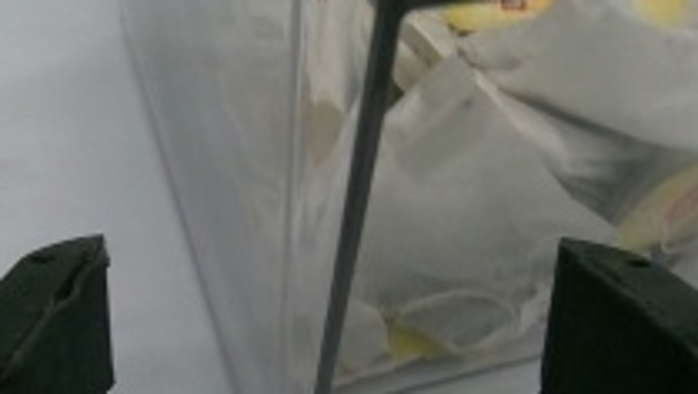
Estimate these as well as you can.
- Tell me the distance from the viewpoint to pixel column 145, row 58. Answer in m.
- 0.215 m
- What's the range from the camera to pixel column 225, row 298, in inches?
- 6.3 in
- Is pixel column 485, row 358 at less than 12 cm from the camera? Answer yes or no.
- no
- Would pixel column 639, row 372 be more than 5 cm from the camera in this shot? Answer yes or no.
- yes
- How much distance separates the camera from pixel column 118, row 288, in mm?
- 167 mm
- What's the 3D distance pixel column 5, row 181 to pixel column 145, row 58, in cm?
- 5.6 cm
